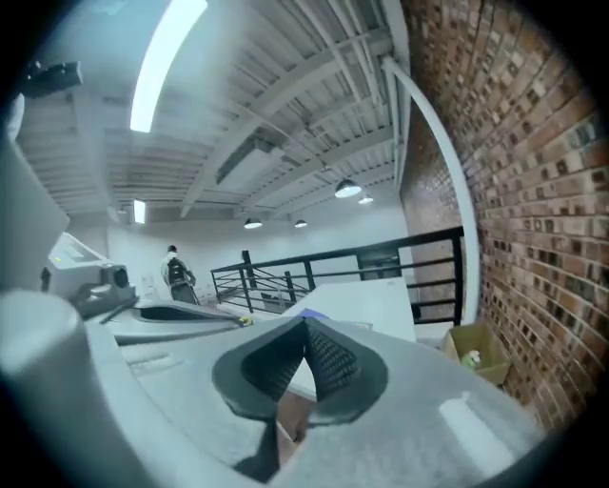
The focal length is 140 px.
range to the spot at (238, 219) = 5.29 m
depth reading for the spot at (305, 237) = 7.90 m
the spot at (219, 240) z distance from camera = 4.60 m
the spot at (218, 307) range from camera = 3.07 m
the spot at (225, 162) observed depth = 2.38 m
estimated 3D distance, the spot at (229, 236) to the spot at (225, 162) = 3.10 m
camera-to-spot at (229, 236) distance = 4.92 m
